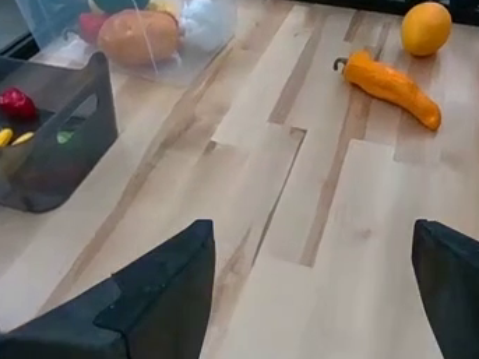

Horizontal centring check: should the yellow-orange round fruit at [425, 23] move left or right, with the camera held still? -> left
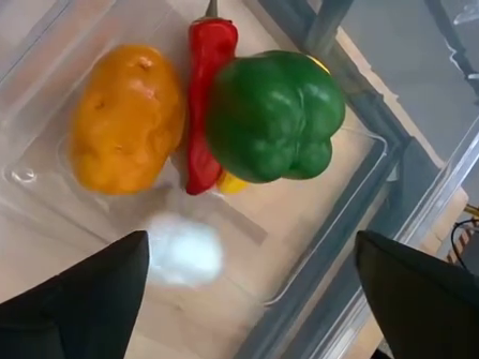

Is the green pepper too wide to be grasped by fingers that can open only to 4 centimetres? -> yes
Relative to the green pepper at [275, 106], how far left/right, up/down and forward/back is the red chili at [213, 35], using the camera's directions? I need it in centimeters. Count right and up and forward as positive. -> -3.3, 5.8, 5.0
